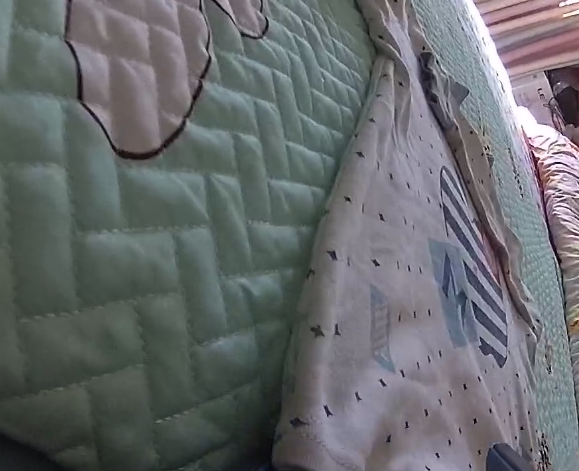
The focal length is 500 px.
Now determine: the white garment at <416, 356> or pixel <51, 37>, which is farther from the camera? white garment at <416, 356>
hey which is further back, pixel <257, 0> or pixel <202, 330> pixel <257, 0>
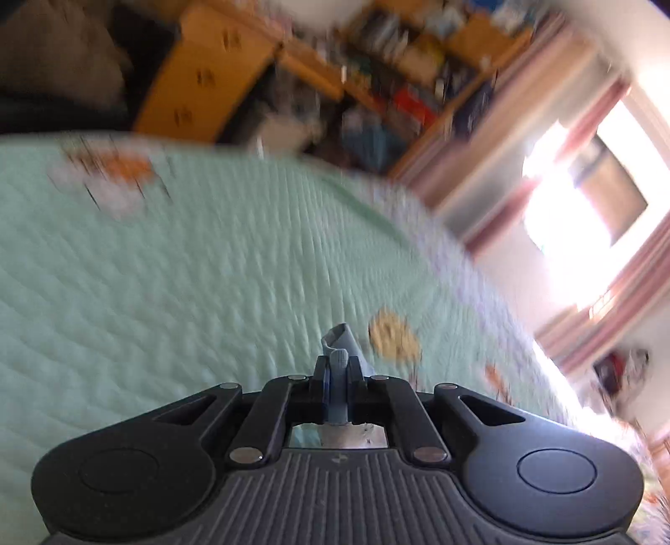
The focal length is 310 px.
Now determine: pixel <262, 134> or pixel <323, 212>, which is farther from the camera? pixel <262, 134>
hey which is further back, pixel <501, 48> or pixel <585, 338> pixel <585, 338>
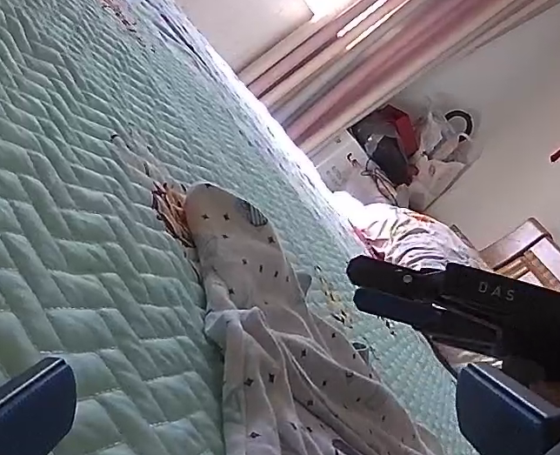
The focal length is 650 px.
Now determine: pixel <528, 353> or pixel <239, 26>, which is farther from the camera? pixel <239, 26>
hey which is further back, pixel <353, 208> or pixel <283, 11> pixel <283, 11>
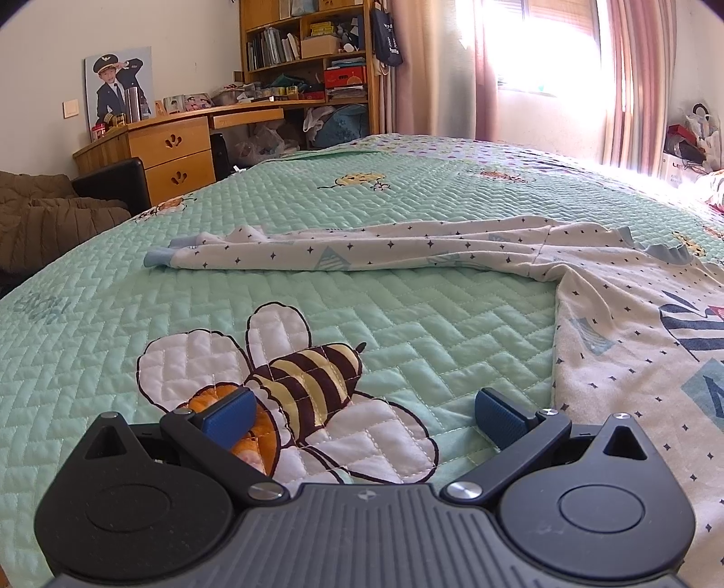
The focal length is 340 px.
Now determine: pixel <281, 463> or the wooden bookshelf at <308, 50>, which is farther from the camera? wooden bookshelf at <308, 50>
hey which is further back, pixel <352, 301> or the mint-green quilted bedspread at <407, 199> mint-green quilted bedspread at <407, 199>
